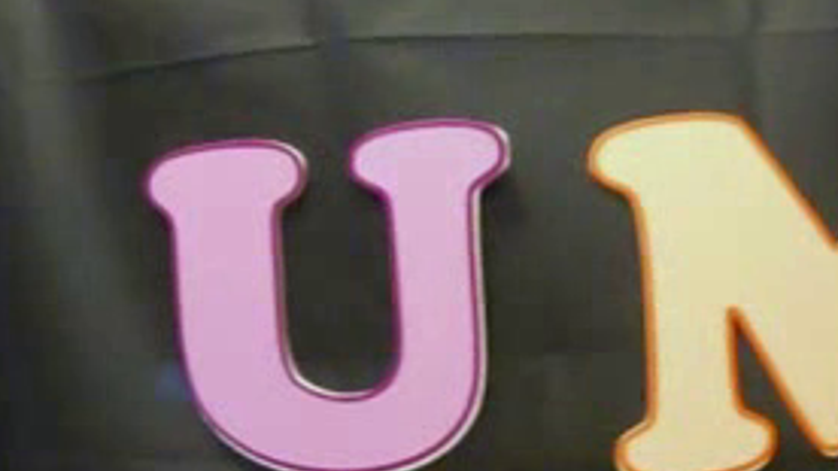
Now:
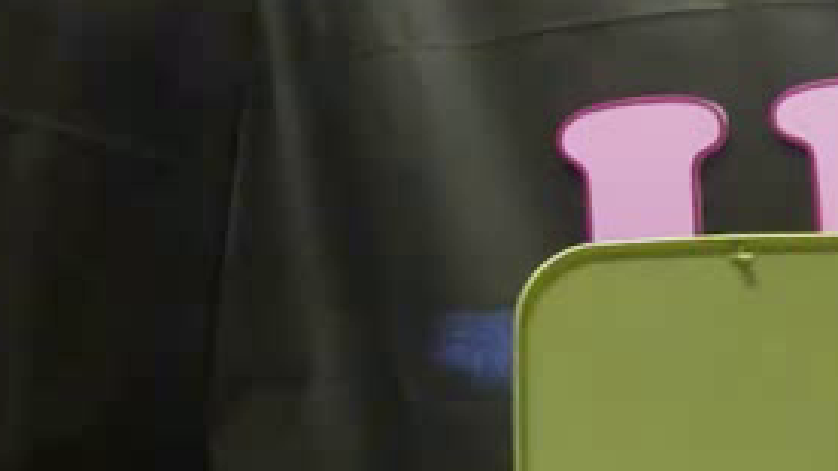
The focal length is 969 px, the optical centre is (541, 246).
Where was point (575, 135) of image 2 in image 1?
[162, 180]
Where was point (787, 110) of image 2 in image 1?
[366, 156]
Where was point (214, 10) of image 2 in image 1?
out of view
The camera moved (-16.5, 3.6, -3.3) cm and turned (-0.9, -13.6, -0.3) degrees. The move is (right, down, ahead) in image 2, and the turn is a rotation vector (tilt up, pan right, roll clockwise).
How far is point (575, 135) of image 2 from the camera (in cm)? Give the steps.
Same point in image 1: (162, 180)
Lens distortion: too large to triangulate
Depth by eye ≈ 84.6 cm
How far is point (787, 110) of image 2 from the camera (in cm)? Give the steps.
Same point in image 1: (366, 156)
Lens distortion: too large to triangulate
Depth by eye ≈ 77.7 cm
